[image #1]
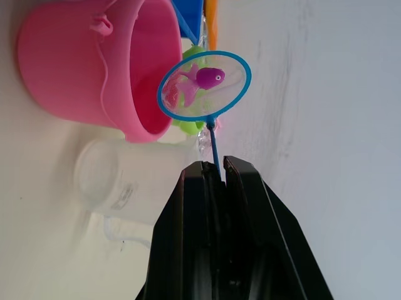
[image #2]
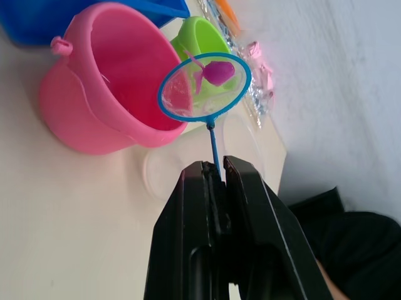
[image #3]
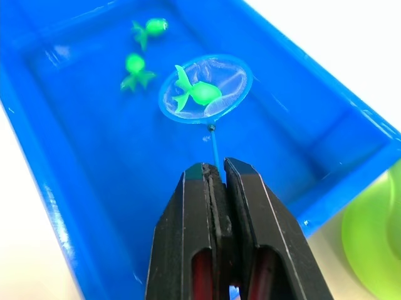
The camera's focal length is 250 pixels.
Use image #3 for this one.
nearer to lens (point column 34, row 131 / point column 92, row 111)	Point column 34, row 131.
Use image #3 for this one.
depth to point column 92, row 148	8 in.
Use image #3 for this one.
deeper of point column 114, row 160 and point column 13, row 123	Point column 114, row 160.
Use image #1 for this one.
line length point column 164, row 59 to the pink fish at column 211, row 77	2 in.
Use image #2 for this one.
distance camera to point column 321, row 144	32 in.
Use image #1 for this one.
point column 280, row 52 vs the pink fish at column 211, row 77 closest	The pink fish at column 211, row 77.
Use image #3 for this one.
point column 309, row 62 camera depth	7 in.
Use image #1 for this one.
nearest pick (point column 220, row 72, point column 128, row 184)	Point column 220, row 72.
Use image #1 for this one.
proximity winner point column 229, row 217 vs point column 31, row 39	Point column 229, row 217.
